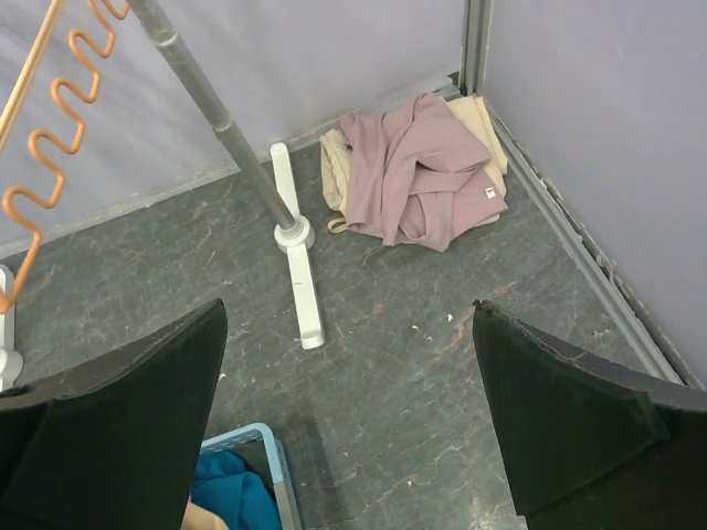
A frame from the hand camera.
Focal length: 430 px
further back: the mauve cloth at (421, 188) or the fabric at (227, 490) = mauve cloth
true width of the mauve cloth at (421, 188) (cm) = 21.1
